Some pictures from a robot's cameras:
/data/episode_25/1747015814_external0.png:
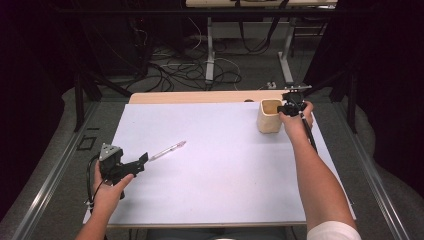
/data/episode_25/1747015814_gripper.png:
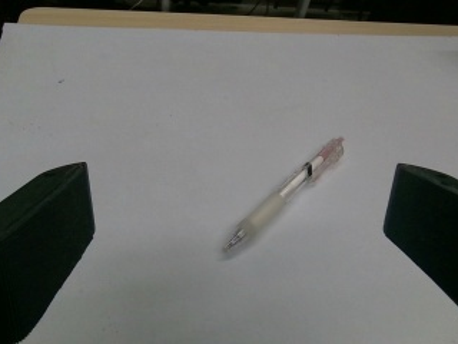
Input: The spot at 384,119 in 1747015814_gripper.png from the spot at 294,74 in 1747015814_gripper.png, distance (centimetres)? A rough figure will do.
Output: About 10cm
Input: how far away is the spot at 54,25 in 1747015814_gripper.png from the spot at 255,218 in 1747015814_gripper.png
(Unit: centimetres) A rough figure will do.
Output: About 34cm
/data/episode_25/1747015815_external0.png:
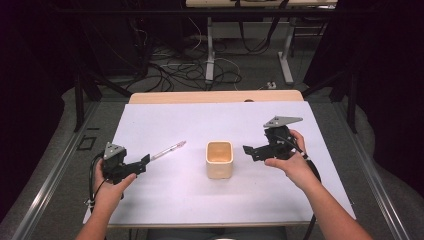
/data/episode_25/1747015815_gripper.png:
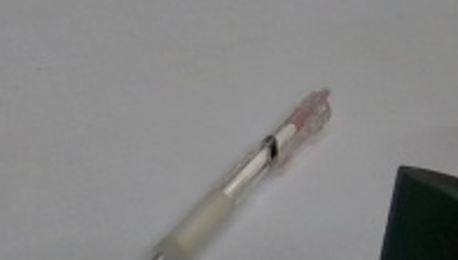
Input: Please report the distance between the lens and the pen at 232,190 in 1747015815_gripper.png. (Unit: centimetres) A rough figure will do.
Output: About 21cm
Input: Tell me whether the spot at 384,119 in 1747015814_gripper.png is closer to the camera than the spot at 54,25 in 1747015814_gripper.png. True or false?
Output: True
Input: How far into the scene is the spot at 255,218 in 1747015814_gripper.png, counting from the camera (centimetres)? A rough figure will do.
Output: About 20cm
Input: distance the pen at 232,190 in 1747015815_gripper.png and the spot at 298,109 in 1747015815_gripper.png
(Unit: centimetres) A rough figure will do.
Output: About 7cm
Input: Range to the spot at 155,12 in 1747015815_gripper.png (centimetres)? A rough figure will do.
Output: About 30cm
